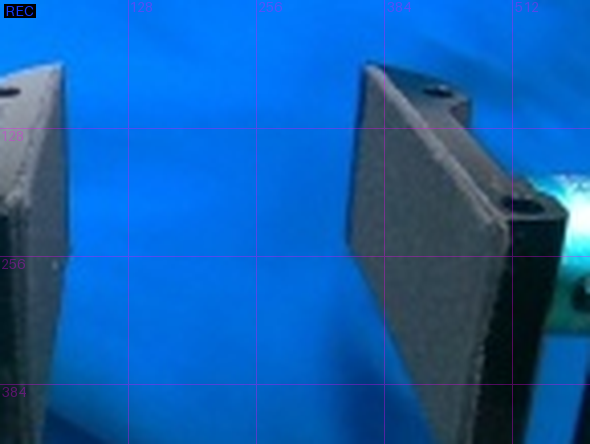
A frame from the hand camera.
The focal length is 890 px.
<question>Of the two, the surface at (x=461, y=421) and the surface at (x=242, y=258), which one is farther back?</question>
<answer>surface at (x=242, y=258)</answer>
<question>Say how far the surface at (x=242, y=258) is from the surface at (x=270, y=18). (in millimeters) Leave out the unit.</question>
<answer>69</answer>
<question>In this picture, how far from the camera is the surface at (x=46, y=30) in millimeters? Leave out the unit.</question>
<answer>197</answer>
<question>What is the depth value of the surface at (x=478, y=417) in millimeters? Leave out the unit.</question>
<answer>93</answer>
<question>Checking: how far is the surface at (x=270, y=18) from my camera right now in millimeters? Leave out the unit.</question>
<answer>223</answer>
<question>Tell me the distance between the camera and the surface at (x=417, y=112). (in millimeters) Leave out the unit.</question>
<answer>108</answer>
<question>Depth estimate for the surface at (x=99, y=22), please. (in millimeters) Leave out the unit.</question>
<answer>205</answer>
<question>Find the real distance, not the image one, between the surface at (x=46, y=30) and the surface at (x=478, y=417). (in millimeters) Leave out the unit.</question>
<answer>142</answer>
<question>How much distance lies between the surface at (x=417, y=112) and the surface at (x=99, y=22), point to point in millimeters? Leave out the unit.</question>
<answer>120</answer>
